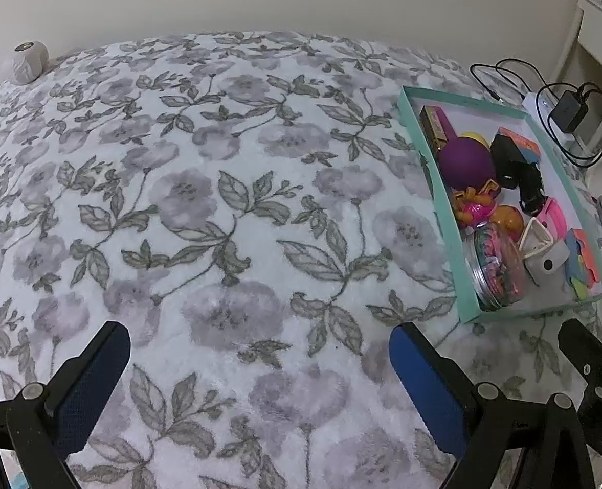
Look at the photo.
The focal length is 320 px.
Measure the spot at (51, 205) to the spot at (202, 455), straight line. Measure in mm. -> 297 mm
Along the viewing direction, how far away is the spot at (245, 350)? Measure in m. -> 0.214 m
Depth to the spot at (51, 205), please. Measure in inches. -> 10.4 in
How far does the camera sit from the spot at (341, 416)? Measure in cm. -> 19.4 cm
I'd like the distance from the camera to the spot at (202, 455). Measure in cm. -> 17.2 cm
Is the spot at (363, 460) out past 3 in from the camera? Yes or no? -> Yes
